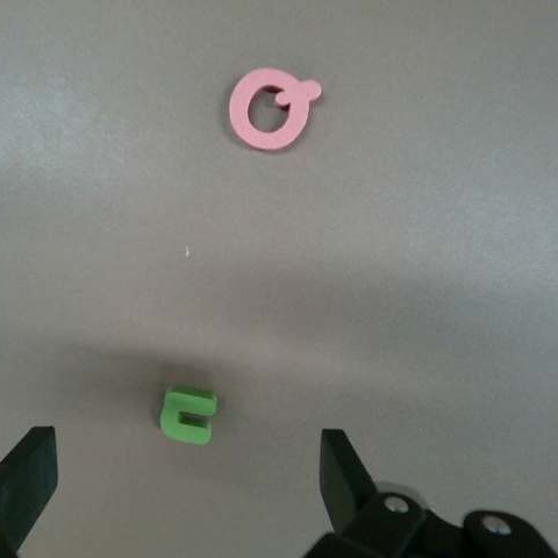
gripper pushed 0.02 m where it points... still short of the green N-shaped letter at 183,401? Yes
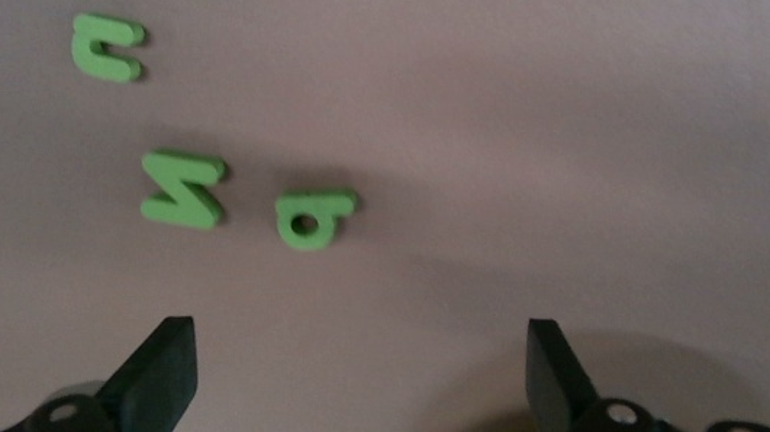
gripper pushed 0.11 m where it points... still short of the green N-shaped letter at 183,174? No
